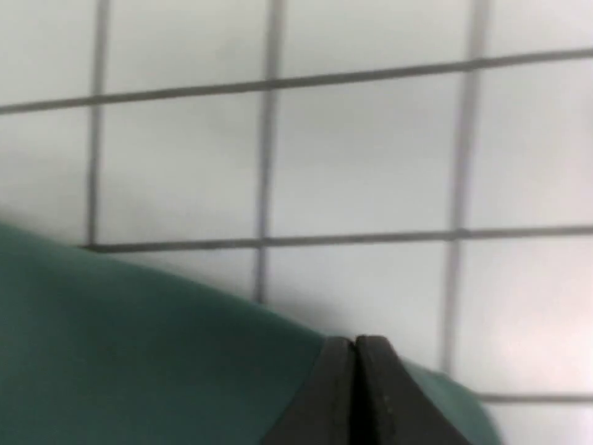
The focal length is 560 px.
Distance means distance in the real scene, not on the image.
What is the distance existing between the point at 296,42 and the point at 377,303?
0.064m

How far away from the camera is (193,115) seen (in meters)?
0.141

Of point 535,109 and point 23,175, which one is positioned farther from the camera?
point 23,175

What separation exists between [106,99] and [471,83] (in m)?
0.091

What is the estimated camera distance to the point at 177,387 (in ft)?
0.440

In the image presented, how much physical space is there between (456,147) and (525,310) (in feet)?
0.129

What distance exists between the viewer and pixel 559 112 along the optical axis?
117mm

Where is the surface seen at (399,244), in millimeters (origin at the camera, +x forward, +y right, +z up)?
(128, 24, -5)

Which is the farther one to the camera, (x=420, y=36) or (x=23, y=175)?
(x=23, y=175)

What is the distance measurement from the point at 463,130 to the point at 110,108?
88mm

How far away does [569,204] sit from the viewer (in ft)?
0.386

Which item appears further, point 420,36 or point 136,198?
point 136,198

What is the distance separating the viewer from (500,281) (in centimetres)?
12.2

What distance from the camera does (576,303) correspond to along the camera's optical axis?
11.8 centimetres

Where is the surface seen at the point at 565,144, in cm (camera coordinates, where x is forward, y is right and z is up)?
(11.7, 5.8, 1.7)

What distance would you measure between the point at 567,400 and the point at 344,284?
5.6 centimetres

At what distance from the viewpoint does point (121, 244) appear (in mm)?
148

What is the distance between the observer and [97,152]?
149 mm

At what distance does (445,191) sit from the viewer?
0.125 m

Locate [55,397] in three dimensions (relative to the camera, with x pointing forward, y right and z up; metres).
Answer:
(0.140, -0.058, -0.042)
